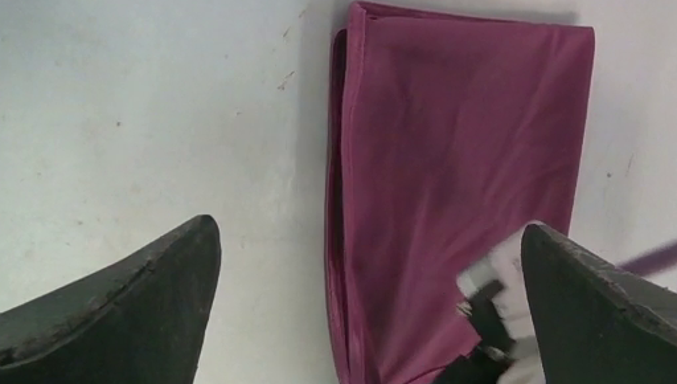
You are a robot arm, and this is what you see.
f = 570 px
<question>What depth does the camera see the spot at pixel x=267, y=219 at?</question>
<answer>~26.5 centimetres</answer>
<question>Tell me how far it is between the spot at pixel x=128, y=188 and the spot at pixel x=267, y=219.</question>
<answer>~6.7 centimetres</answer>
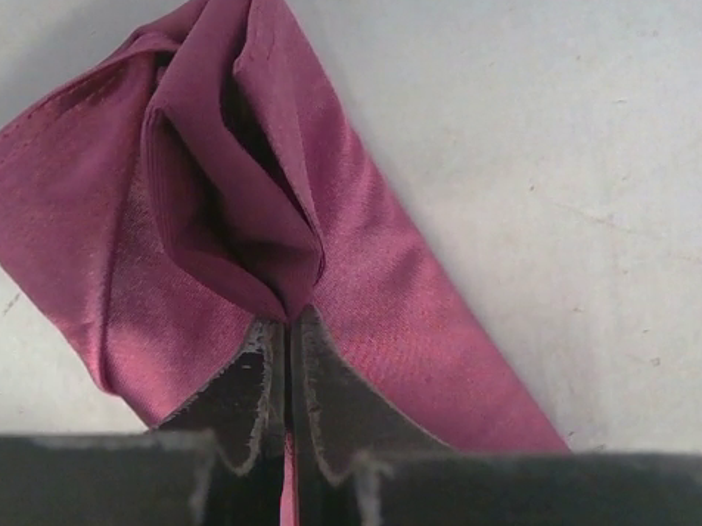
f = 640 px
<question>What depth does the camera see the spot at pixel x=84, y=370 at?</question>
<answer>~18.4 centimetres</answer>
<question>Tell me how far it is between the spot at pixel x=210, y=488 and the spot at pixel x=248, y=296.</question>
<answer>~11.4 centimetres</answer>
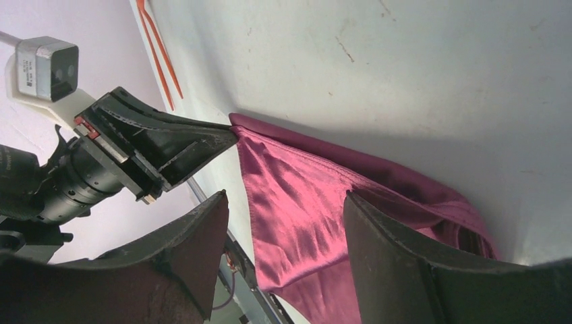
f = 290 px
<question>What depth does the camera see the spot at pixel x=483, y=131 at?</question>
<answer>~9.7 centimetres</answer>
<question>Tell me how far it is between the spot at pixel x=150, y=124 and the spot at pixel x=303, y=154.</question>
<answer>~14.7 centimetres</answer>
